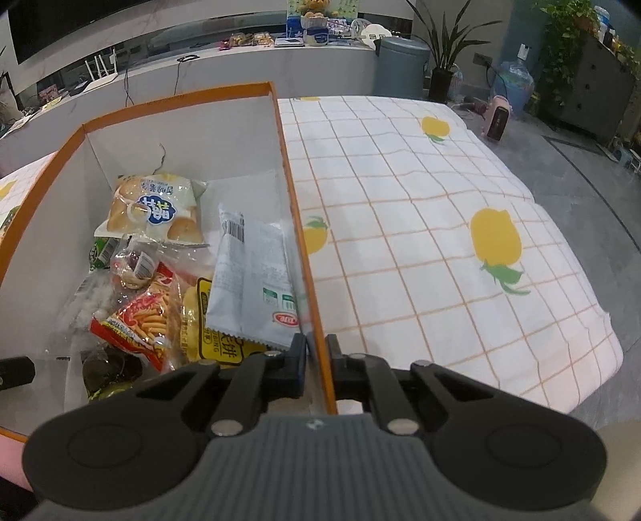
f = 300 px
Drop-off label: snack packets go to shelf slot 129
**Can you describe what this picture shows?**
A black gripper is held over a table with a checked, fruit-patterned cloth, next to a white box with orange edges that holds several packaged snacks.

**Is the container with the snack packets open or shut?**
The container is open at the top.

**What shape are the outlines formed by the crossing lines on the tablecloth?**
The crossing lines form squares.

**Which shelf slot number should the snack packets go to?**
The snack packets should go to shelf slot 129.

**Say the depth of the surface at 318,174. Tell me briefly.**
It's roughly 0.336 metres from the lens.

